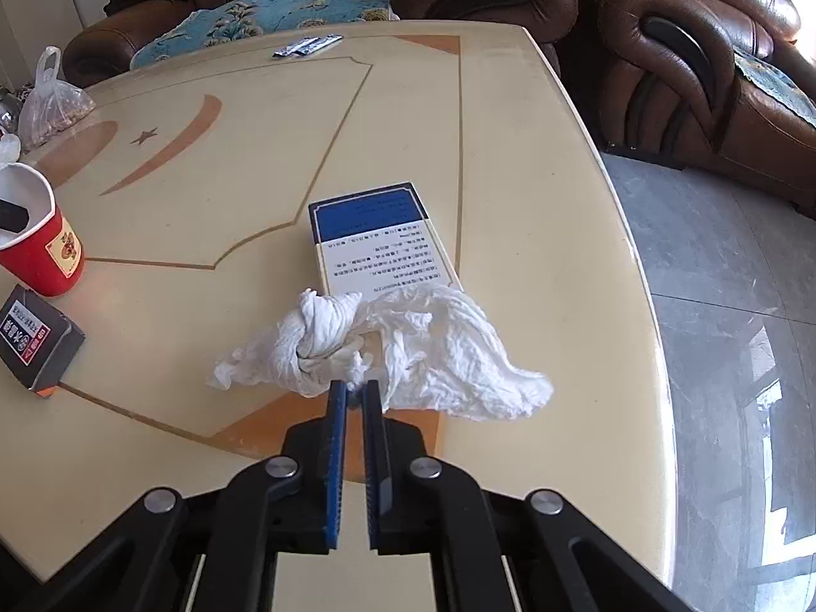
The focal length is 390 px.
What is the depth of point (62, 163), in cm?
40.7
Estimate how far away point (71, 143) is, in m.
0.45
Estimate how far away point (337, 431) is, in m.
0.09
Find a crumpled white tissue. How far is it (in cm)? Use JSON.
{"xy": [395, 347], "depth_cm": 12.6}
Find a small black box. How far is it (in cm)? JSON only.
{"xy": [35, 339], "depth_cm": 17.8}
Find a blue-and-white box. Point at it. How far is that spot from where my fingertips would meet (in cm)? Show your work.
Where the fingertips would meet: at (356, 401), depth ≈ 12.9 cm
Blue-and-white box: at (383, 241), depth ≈ 18.9 cm
Ahead = object depth − fingertip depth = 18.9 − 12.9 = 6.0 cm
Right of the fingertips ≈ 1.4 cm
Down from the fingertips ≈ -6.3 cm
Distance = √(ahead² + right² + down²) = √(6.0² + 1.4² + (-6.3)²) = 8.8 cm
